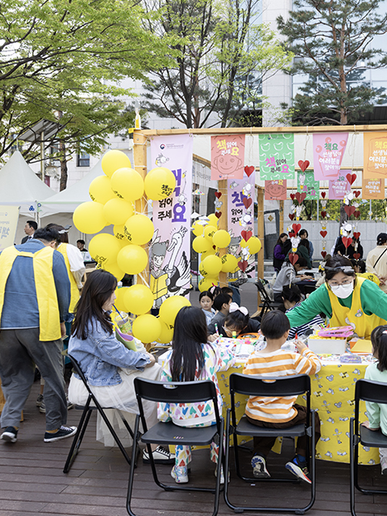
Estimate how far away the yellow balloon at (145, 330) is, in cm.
511.7
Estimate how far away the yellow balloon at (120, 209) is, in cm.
500.4
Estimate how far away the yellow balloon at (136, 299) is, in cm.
503.5
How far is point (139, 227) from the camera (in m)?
4.965
